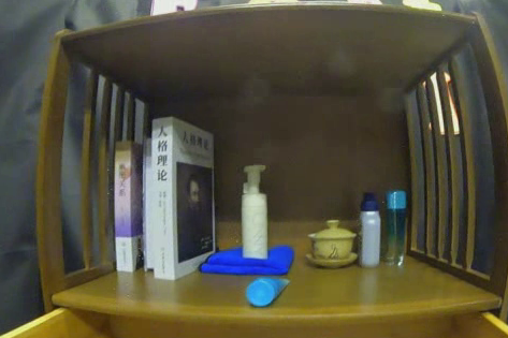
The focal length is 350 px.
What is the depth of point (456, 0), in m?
1.124
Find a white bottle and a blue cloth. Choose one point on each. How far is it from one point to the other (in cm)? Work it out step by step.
White bottle: pixel (255, 200), depth ≈ 57.5 cm
Blue cloth: pixel (226, 262), depth ≈ 53.8 cm
Offset in the image plane ≈ 12.1 cm
Depth offset = 57.5 - 53.8 = 3.7 cm
Straight-line distance = sqrt(offset in the image plane^2 + depth offset^2) = sqrt(12.1^2 + 3.7^2) = 12.7 cm
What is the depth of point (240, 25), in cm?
38.0
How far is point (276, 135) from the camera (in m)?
0.681
